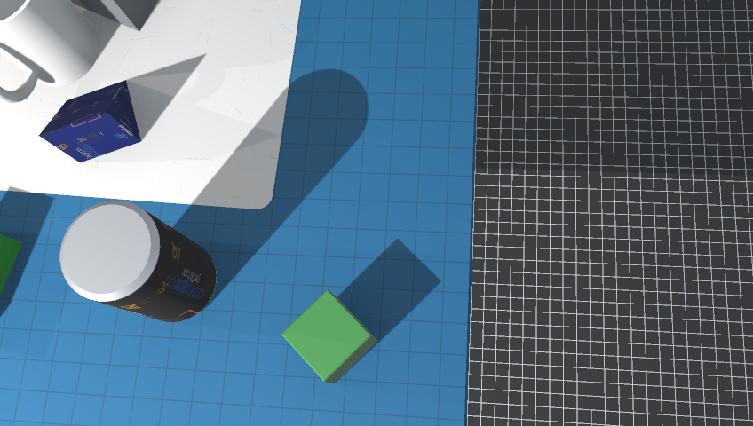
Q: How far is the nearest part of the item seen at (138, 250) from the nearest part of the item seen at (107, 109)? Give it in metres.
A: 0.093
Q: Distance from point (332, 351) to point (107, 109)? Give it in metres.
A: 0.253
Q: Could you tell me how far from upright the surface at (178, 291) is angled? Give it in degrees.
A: 0
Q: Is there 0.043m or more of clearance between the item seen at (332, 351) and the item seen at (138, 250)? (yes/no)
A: yes
